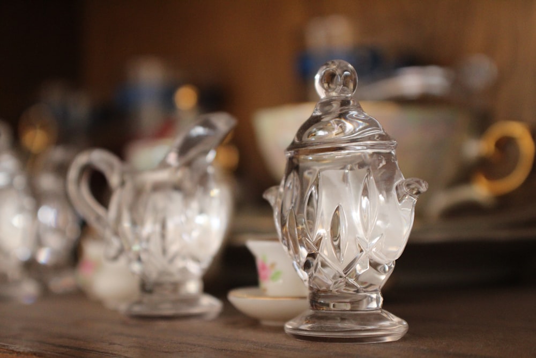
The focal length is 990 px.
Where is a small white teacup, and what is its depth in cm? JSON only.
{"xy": [275, 269], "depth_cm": 35.2}
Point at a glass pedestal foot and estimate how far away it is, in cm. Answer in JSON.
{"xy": [347, 326], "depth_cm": 30.4}
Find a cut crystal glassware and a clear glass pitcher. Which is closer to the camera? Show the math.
Cut crystal glassware: at (343, 214), depth ≈ 30.8 cm
Clear glass pitcher: at (164, 217), depth ≈ 37.1 cm
Comparison: 30.8 < 37.1
Answer: cut crystal glassware
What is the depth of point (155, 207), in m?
0.372
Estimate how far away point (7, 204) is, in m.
0.464
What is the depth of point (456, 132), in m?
0.504
